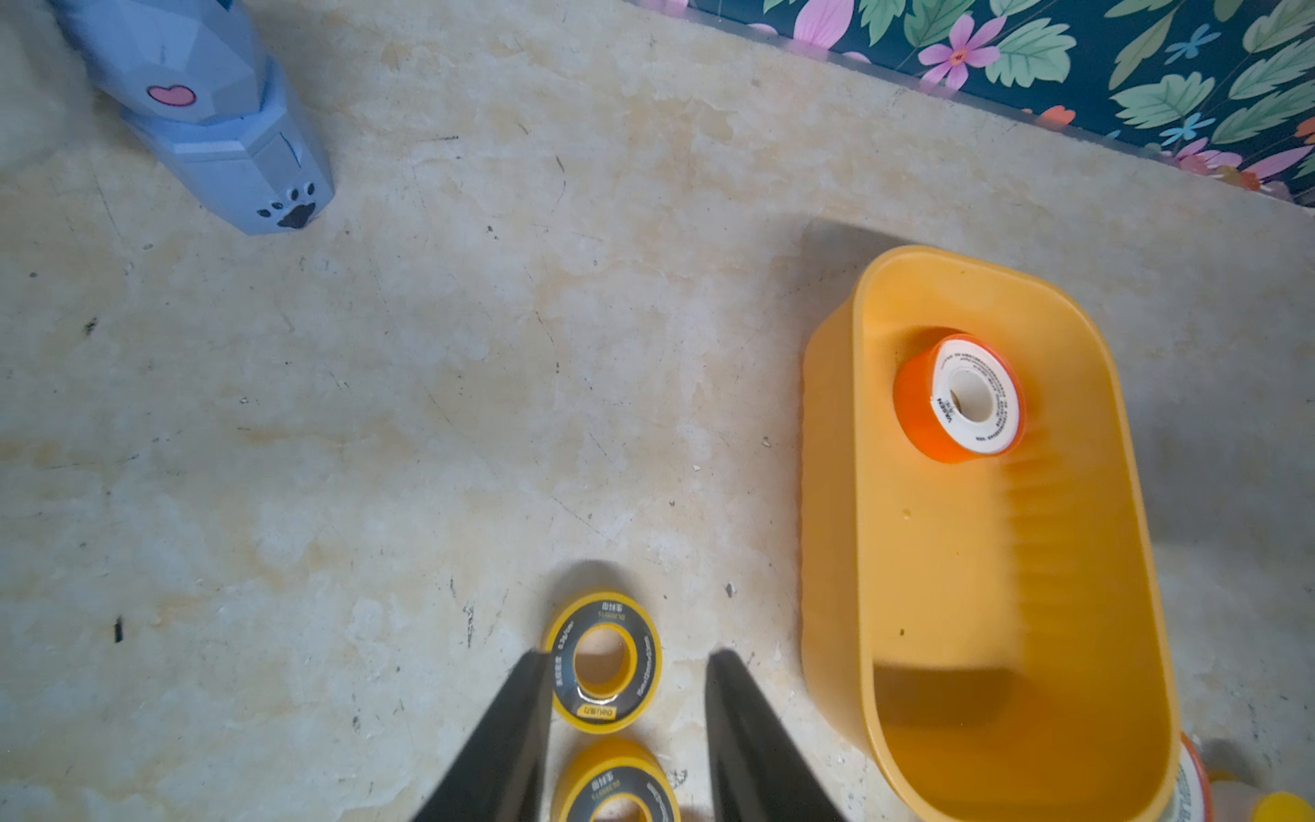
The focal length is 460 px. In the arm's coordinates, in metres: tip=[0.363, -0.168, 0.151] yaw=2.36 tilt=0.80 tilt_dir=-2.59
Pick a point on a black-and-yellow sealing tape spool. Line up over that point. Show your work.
Black-and-yellow sealing tape spool: at (614, 772)
Going straight down, the gripper lands at: (576, 616)
Offset right in the picture ≈ 0.018 m
Offset up in the picture ≈ -0.059 m
Picture right, in the arm's axes = (cos(yaw), sin(yaw)) = (cos(2.36), sin(2.36)) = (-0.710, 0.704)
Picture up, in the arm's axes = (-sin(yaw), cos(yaw)) = (-0.704, -0.710)
Move = offset right × picture right + offset up × picture up = 0.018 × (-0.710, 0.704) + (-0.059) × (-0.704, -0.710) = (0.029, 0.055) m
New position = tip + move = (0.363, -0.168) + (0.029, 0.055) = (0.392, -0.113) m
Distance to move = √(0.029² + 0.055²) = 0.062 m
Lined up before moving (within 0.02 m)? 0.062 ≥ 0.02, so no
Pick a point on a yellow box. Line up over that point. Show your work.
Yellow box: at (988, 666)
Going straight down, the gripper lands at: (576, 616)
Offset right in the picture ≈ 0.232 m
Offset up in the picture ≈ -0.032 m
Picture right, in the arm's axes = (cos(yaw), sin(yaw)) = (cos(2.36), sin(2.36)) = (-0.710, 0.704)
Picture up, in the arm's axes = (-sin(yaw), cos(yaw)) = (-0.704, -0.710)
Move = offset right × picture right + offset up × picture up = 0.232 × (-0.710, 0.704) + (-0.032) × (-0.704, -0.710) = (-0.142, 0.186) m
New position = tip + move = (0.363, -0.168) + (-0.142, 0.186) = (0.221, 0.018) m
Distance to move = √((-0.142)² + 0.186²) = 0.234 m
Lined up before moving (within 0.02 m)? 0.234 ≥ 0.02, so no
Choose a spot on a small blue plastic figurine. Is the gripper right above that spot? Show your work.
Small blue plastic figurine: at (180, 61)
Going straight down, the gripper lands at: (576, 616)
Offset right in the picture ≈ -0.152 m
Offset up in the picture ≈ 0.179 m
Picture right, in the arm's axes = (cos(yaw), sin(yaw)) = (cos(2.36), sin(2.36)) = (-0.710, 0.704)
Picture up, in the arm's axes = (-sin(yaw), cos(yaw)) = (-0.704, -0.710)
Move = offset right × picture right + offset up × picture up = -0.152 × (-0.710, 0.704) + 0.179 × (-0.704, -0.710) = (-0.018, -0.234) m
New position = tip + move = (0.363, -0.168) + (-0.018, -0.234) = (0.345, -0.402) m
Distance to move = √((-0.018)² + (-0.234)²) = 0.235 m
Lined up (within 0.02 m)? 0.235 ≥ 0.02, so no
